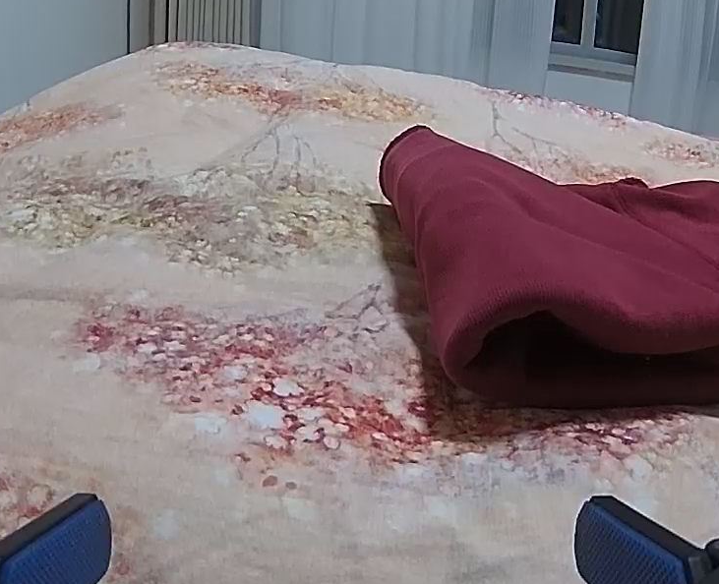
Estimate how far from the lens the floral bedspread at pixel column 41, row 332 is. Report lengths in centimeters. Leave out the unit.
=> 27.8
Give me the depth of the maroon garment at pixel column 611, row 282. Report lengths in centimeters. Leave out the unit.
=> 27.6
How far from the camera would you say the spot at pixel column 144, row 6 is in centimeters? Leave out the unit.
=> 271.9
Which lies at a shorter distance from the camera: the spot at pixel column 558, row 331 or the spot at pixel column 306, row 497?
=> spot at pixel column 306, row 497
